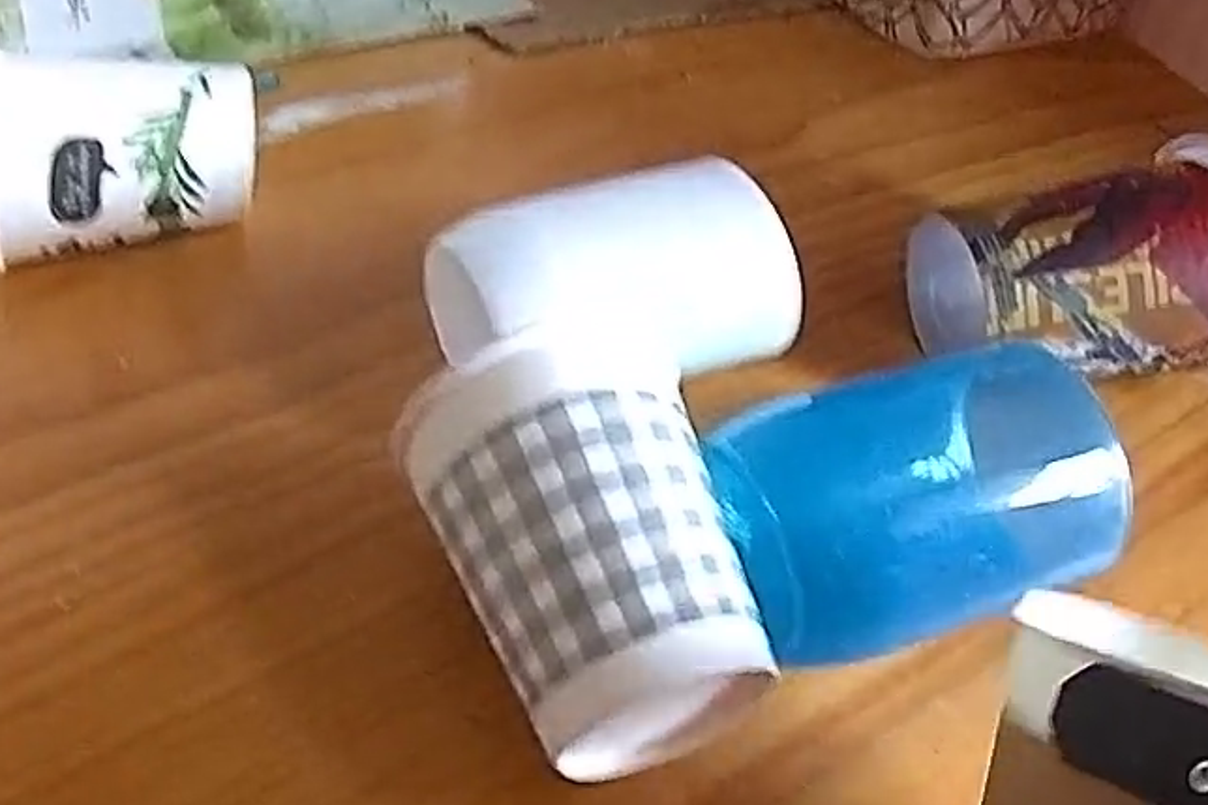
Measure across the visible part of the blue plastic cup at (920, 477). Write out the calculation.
True span ≈ 6.4 cm
Edge pixels: (888, 370), (965, 623)
Apparent span = sqrt((965 - 888)^2 + (623 - 370)^2) = 264 px
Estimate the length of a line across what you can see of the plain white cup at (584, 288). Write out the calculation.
True span ≈ 10.0 cm
Edge pixels: (432, 319), (794, 247)
Apparent span = sqrt((794 - 432)^2 + (319 - 247)^2) = 369 px
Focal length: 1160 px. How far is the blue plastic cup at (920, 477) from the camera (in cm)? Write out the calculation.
Distance = focal length * true span / apparent span = 1160 * 6.4 / 264 = 28.1 cm
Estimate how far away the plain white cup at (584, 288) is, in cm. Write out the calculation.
Distance = focal length * true span / apparent span = 1160 * 10.0 / 369 = 31.4 cm
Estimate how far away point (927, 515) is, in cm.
25.9
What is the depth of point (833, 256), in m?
0.388
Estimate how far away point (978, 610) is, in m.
0.274
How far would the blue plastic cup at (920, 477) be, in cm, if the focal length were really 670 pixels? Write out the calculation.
Distance = focal length * true span / apparent span = 670 * 6.4 / 264 = 16.2 cm
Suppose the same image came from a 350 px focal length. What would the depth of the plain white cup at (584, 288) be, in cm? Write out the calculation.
Distance = focal length * true span / apparent span = 350 * 10.0 / 369 = 9.5 cm
